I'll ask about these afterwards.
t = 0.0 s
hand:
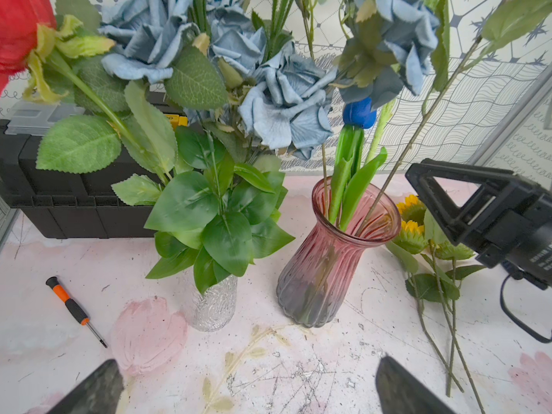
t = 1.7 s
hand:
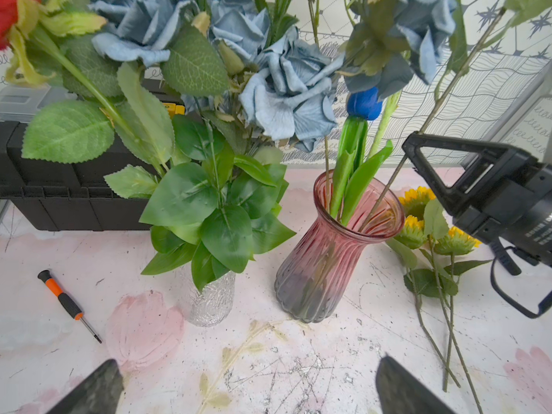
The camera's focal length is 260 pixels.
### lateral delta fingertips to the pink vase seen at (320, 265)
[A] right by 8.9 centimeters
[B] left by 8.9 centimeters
[A] right by 8.9 centimeters

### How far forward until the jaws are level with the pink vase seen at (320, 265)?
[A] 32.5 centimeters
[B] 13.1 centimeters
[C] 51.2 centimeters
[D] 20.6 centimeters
[D] 20.6 centimeters

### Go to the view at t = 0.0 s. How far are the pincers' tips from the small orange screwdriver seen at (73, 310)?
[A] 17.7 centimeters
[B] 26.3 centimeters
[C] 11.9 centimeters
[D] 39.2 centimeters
[D] 39.2 centimeters

